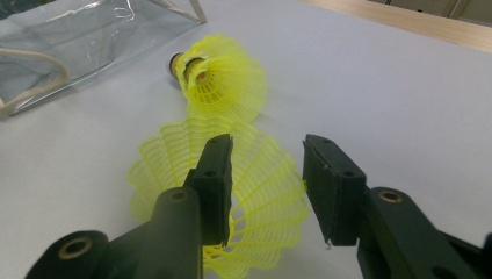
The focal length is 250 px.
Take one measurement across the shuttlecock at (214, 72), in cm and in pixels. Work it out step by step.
True size ≈ 7.2 cm
Opposite edges: (196, 43), (245, 121)
Size in pixels = √((245 − 196)² + (121 − 43)²) = 92 px
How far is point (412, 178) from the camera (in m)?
0.17
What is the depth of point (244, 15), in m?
0.33
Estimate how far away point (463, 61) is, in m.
0.24
